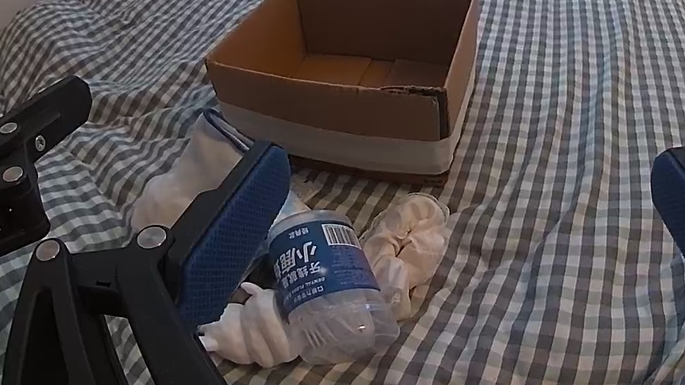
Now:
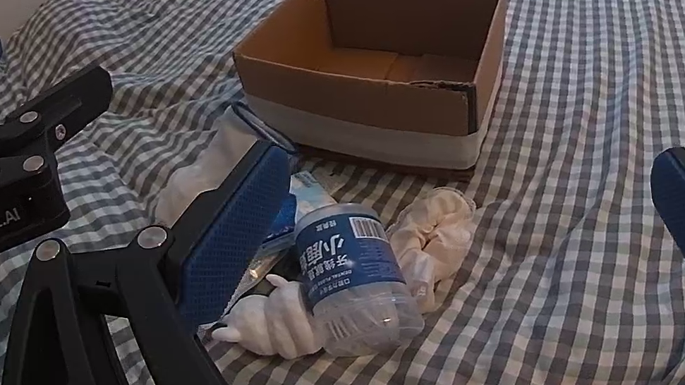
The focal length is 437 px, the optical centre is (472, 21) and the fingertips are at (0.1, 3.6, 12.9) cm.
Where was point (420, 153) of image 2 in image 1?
[393, 159]
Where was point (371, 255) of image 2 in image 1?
[344, 263]
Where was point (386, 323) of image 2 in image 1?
[362, 330]
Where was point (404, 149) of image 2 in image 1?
[376, 155]
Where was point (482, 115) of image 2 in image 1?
[454, 120]
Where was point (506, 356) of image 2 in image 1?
[483, 362]
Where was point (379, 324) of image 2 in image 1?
[354, 332]
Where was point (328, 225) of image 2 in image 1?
[300, 233]
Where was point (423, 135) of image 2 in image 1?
[395, 141]
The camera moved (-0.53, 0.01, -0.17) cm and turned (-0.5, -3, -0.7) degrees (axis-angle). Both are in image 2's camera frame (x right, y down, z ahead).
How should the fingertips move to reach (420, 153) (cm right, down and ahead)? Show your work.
Same point in image 1: (393, 159)
Lens distortion: small
Without the rotation = (393, 159) rotated by (0.5, 3, 0.7) degrees = (415, 153)
Shift in x = 415 − 420 = -5 px, too small to triangulate
Estimated depth ≈ 34.7 cm
Right of the camera ≈ -4.2 cm
Down from the camera ≈ 10.8 cm
Offset = (right, down, depth) − fingertips = (-4.2, 10.8, 34.7) − (0.1, 3.6, 12.9) = (-4.3, 7.2, 21.8) cm
If I closed now, would that point be between the fingertips? no
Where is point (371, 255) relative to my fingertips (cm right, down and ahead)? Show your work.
Same point in image 1: (344, 263)
Lens distortion: too large to triangulate
Estimated depth ≈ 22.0 cm
Right of the camera ≈ -5.8 cm
Down from the camera ≈ 13.4 cm
Offset = (right, down, depth) − fingertips = (-5.8, 13.4, 22.0) − (0.1, 3.6, 12.9) = (-5.9, 9.8, 9.1) cm
If I closed now, would that point be between the fingertips? no
